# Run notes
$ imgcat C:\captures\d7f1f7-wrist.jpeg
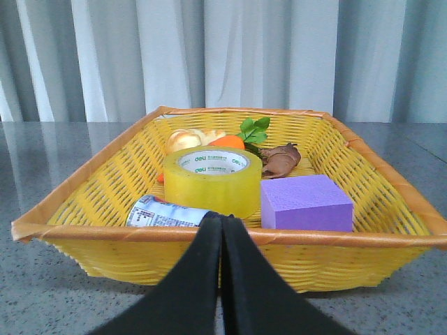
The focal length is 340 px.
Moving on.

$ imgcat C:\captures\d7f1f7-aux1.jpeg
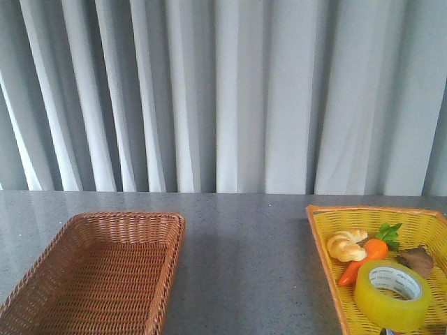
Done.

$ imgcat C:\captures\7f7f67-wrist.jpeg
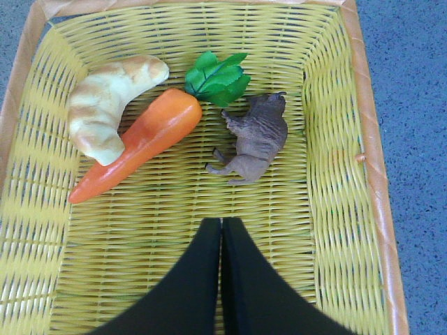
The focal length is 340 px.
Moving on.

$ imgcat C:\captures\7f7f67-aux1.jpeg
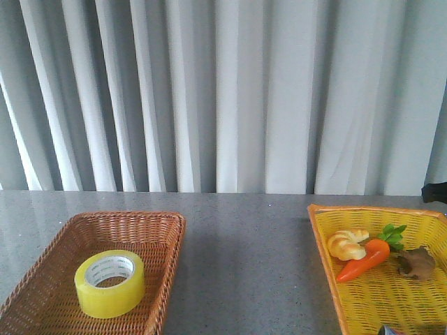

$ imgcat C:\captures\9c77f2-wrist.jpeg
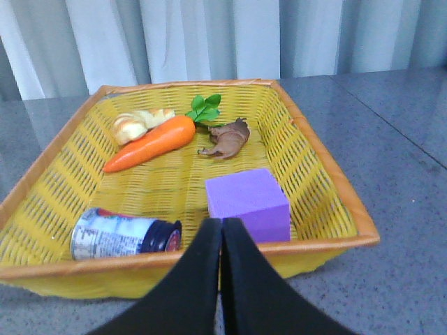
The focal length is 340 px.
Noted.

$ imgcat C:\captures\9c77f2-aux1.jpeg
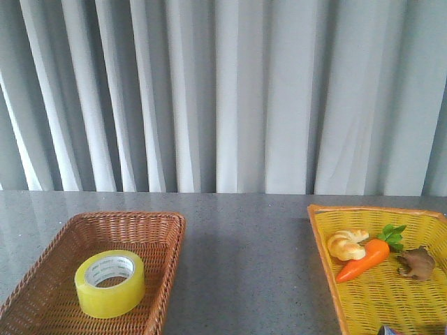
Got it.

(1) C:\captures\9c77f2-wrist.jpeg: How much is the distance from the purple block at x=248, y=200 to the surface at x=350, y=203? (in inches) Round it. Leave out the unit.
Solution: 3
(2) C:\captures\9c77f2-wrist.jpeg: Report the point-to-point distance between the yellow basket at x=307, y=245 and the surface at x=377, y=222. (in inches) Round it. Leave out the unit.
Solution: 6
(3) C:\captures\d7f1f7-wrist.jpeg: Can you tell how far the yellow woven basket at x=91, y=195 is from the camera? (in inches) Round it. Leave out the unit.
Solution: 12
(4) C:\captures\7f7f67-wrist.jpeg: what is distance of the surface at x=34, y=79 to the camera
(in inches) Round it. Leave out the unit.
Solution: 11
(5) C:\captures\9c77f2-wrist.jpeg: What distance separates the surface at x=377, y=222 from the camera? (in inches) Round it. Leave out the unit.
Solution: 14
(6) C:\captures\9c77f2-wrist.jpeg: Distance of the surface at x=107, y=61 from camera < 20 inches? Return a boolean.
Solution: false
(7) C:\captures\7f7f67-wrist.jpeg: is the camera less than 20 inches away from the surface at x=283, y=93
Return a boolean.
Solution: true
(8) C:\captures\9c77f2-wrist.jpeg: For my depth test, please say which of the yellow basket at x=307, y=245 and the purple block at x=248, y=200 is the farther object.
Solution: purple block
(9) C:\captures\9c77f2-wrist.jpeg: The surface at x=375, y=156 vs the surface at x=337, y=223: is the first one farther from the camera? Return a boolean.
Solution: true
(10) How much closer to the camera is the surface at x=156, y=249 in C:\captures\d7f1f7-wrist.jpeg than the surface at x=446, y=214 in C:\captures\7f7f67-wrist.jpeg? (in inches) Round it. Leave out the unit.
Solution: 3
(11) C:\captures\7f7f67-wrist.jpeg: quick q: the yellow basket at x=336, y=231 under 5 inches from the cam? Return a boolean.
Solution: false
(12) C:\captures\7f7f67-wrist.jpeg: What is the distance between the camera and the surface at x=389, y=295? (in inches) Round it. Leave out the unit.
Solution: 9
